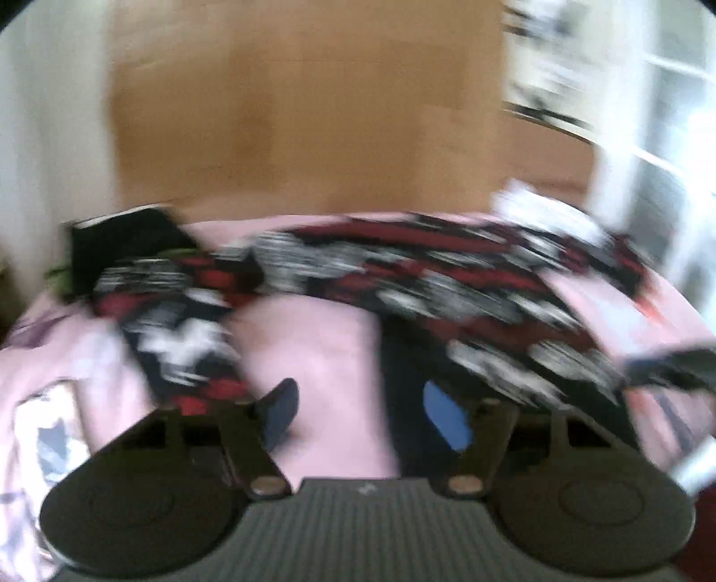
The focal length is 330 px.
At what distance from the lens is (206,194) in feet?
1.731

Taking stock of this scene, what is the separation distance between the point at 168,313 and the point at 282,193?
0.349 m

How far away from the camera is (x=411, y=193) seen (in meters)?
0.612

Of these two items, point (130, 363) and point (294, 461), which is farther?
point (130, 363)

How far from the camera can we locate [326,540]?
4.4cm

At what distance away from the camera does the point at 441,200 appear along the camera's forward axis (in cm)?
63.0

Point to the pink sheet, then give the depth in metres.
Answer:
[313, 349], 0.292 metres

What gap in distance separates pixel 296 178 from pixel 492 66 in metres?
0.448

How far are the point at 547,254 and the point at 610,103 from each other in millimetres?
569

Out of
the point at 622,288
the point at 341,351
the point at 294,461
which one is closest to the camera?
the point at 294,461

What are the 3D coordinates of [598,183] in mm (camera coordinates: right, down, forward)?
(620, -327, 688)

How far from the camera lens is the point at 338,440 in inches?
8.57

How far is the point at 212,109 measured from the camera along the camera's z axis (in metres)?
0.455

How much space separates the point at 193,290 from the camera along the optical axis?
308 mm

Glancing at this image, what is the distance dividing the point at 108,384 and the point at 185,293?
12.2 centimetres

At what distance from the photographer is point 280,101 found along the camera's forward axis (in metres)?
0.476

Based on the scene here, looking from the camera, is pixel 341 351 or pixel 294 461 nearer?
pixel 294 461

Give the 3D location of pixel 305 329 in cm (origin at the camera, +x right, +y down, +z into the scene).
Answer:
(-5.7, 2.2, 31.5)
